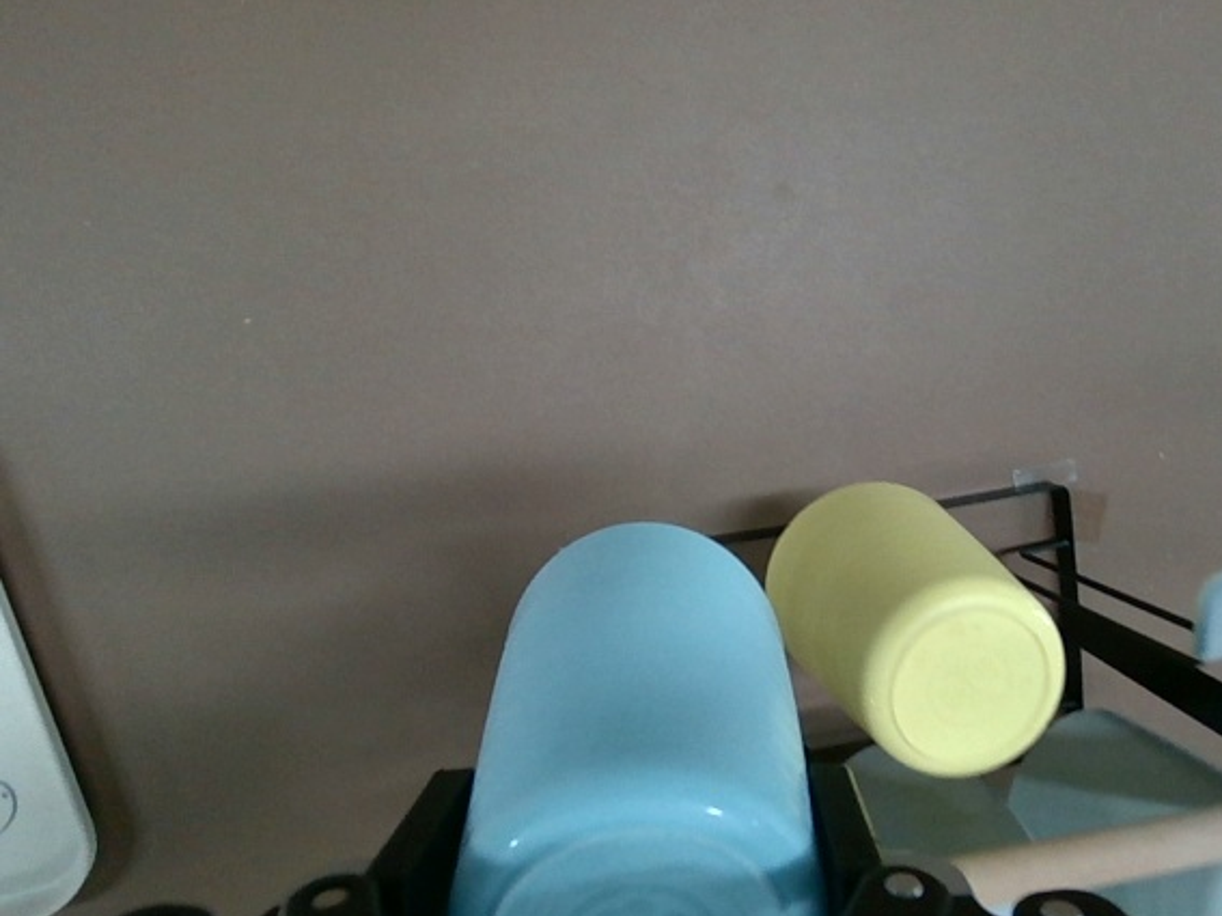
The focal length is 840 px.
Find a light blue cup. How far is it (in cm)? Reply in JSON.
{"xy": [639, 861], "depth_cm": 12.0}
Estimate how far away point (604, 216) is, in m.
0.35
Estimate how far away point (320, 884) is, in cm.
11.4
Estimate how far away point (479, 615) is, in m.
0.37
